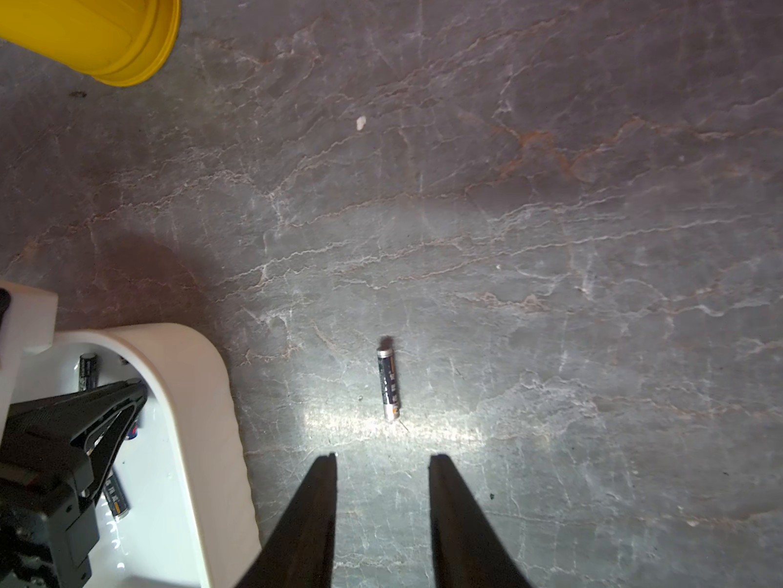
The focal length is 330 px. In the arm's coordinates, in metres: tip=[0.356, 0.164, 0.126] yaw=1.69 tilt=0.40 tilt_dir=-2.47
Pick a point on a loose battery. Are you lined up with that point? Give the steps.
Loose battery: at (387, 385)
Where the gripper would land: (418, 350)
Gap right in the picture ~ -0.018 m
Gap up in the picture ~ -0.018 m
Picture right, in the arm's axes = (cos(yaw), sin(yaw)) = (cos(1.69), sin(1.69)) = (-0.119, 0.993)
Picture up, in the arm's axes = (-sin(yaw), cos(yaw)) = (-0.993, -0.119)
Move = gap right * picture right + gap up * picture up = -0.018 * (-0.119, 0.993) + (-0.018) * (-0.993, -0.119) = (0.020, -0.016) m
New position = tip + move = (0.356, 0.164) + (0.020, -0.016) = (0.376, 0.148) m
Length of the move = sqrt(0.020**2 + (-0.016)**2) = 0.026 m
Lined up (within 0.02 m)? 0.026 >= 0.02, so no
